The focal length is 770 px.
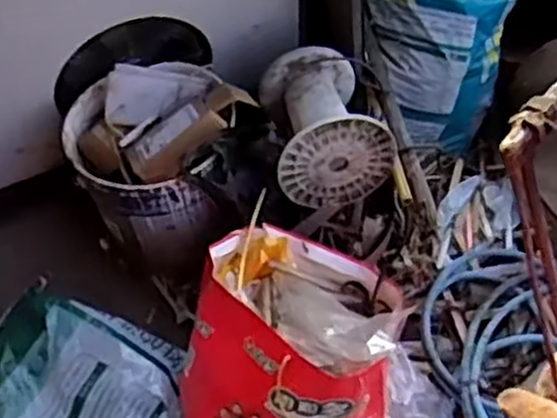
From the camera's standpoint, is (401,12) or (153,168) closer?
(153,168)

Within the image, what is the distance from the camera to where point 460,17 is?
1.51 meters

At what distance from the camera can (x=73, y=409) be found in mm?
1403

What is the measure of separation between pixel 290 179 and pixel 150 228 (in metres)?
0.28

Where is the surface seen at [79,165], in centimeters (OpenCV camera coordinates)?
(-35.4, -8.1, 144.0)

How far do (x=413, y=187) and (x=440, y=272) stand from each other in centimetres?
22.7

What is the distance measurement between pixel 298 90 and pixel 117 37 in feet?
1.16

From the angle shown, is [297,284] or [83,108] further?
[83,108]

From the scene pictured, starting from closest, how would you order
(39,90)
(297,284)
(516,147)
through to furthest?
(516,147) < (297,284) < (39,90)

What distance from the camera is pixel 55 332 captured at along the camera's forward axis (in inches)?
56.76

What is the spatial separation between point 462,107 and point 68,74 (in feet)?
2.59

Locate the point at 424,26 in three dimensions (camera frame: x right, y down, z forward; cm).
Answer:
(30.1, -37.6, 154.7)

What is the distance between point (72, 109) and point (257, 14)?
408mm

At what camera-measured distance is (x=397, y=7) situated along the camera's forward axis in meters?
1.59

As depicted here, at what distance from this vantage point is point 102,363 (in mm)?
1414

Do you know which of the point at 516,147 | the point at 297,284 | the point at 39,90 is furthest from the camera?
the point at 39,90

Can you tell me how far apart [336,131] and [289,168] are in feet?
0.36

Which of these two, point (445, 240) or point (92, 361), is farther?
point (445, 240)

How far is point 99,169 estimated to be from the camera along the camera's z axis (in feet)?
4.81

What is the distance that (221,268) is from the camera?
1.28m

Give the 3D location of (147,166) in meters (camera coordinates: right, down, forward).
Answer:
(-0.226, -0.077, 1.393)

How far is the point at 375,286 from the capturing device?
126.7 cm

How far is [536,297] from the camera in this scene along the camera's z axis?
59.72 inches
